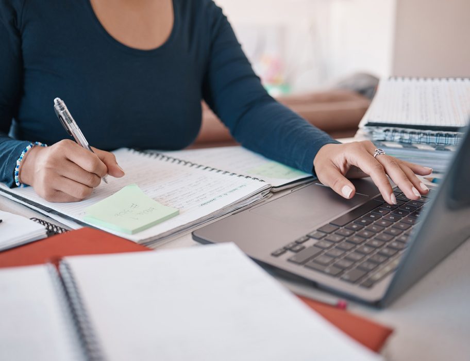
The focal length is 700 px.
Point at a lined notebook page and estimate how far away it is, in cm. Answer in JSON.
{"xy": [163, 190], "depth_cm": 86.3}
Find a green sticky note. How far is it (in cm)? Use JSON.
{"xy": [128, 211], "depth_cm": 77.8}
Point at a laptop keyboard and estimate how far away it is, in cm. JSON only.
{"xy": [359, 241], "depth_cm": 69.4}
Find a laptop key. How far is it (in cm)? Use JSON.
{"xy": [356, 213], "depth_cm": 77.4}
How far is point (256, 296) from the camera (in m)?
0.59
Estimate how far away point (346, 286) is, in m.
0.62
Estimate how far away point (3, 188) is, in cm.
89.2
